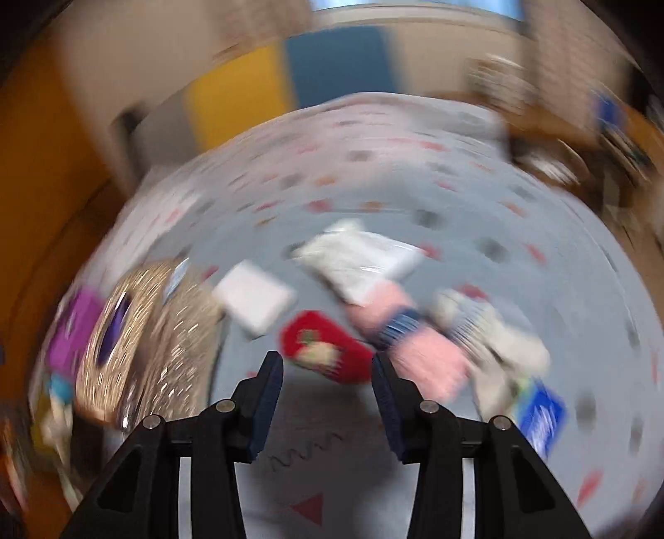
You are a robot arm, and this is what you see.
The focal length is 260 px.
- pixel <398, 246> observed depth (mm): 246
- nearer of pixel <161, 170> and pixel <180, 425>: pixel <180, 425>
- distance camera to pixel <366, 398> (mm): 197
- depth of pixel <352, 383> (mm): 205
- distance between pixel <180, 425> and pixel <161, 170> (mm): 1190
